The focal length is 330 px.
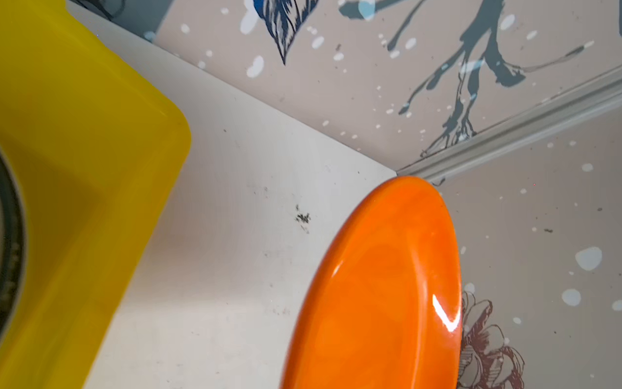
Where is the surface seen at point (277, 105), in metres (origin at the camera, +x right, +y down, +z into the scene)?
(-0.049, -0.112, 0.459)

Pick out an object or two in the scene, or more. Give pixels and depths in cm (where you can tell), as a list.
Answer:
- bin (91, 166)
- plate (372, 344): 14.7 cm

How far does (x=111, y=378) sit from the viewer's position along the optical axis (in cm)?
18.7

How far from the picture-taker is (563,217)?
1.913 ft

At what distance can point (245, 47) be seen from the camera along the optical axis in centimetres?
37.3

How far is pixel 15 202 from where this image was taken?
0.14 meters

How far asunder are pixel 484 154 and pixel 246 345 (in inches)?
23.02

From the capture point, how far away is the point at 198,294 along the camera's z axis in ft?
0.84

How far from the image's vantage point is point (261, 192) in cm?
36.1

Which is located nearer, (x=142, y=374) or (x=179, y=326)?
(x=142, y=374)

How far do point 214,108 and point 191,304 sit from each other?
0.19 metres

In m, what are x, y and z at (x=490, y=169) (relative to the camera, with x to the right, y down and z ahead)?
(0.332, -0.041, 0.669)

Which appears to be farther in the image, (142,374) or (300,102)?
(300,102)

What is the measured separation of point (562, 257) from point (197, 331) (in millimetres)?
590

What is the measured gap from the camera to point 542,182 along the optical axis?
2.010 ft

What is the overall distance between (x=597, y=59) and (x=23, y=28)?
679mm

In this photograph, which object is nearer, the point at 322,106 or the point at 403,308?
the point at 403,308

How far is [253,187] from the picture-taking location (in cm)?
35.4
